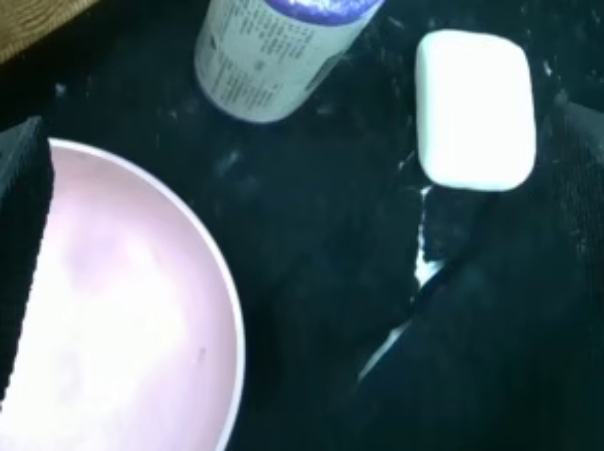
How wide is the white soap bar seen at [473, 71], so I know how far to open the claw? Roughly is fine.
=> approximately 6 centimeters
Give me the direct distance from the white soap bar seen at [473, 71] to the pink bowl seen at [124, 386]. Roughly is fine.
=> approximately 24 centimeters
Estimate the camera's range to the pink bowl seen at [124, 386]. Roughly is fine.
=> approximately 28 centimeters
